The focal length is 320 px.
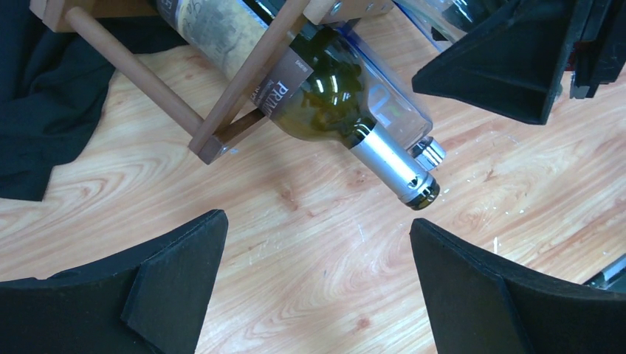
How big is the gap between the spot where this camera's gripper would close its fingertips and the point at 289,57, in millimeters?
97

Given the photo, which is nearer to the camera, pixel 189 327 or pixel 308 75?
pixel 189 327

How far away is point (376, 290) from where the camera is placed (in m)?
0.378

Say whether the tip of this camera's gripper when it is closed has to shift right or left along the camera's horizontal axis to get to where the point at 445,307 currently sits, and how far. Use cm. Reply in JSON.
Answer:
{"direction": "right", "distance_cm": 4.3}

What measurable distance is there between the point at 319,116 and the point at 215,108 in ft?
0.207

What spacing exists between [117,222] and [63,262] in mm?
57

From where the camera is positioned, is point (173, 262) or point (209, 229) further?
point (209, 229)

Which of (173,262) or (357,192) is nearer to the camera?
(173,262)

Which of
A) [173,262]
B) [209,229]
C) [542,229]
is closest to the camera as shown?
[173,262]

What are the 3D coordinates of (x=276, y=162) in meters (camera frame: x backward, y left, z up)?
(-0.363, 0.048, 0.020)

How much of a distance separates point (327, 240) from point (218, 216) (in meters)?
0.240

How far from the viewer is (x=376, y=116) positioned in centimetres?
30.7

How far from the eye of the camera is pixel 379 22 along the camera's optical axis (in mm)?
419

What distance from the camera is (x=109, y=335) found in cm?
6.9

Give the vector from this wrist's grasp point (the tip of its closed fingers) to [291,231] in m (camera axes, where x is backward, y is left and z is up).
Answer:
(-0.210, 0.030, -0.039)

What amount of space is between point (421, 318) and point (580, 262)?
275 mm

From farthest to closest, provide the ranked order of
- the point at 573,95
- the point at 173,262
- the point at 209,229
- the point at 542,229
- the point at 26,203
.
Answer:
1. the point at 542,229
2. the point at 26,203
3. the point at 573,95
4. the point at 209,229
5. the point at 173,262

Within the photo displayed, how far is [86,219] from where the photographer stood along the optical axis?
12.10 inches

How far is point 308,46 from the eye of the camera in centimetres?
19.2

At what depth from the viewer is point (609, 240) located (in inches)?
19.03

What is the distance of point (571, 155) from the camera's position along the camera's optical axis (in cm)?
48.2

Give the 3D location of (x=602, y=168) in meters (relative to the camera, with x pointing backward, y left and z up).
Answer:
(-0.497, -0.448, 0.019)

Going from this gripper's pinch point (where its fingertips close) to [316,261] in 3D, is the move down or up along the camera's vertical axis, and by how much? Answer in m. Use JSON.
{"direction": "down", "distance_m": 0.074}

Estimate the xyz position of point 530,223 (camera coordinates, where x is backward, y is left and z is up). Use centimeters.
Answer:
(-44.7, -30.0, -6.2)

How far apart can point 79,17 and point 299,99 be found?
0.427 feet

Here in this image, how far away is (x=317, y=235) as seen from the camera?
1.201ft

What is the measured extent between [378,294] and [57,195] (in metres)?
0.353
